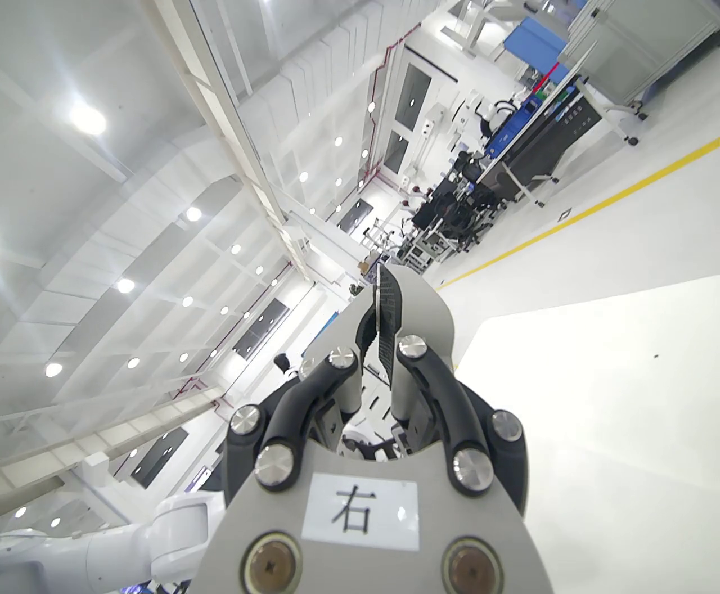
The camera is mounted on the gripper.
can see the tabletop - True
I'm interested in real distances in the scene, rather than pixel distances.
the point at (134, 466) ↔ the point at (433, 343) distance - 7.89 meters
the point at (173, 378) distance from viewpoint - 5.64 meters
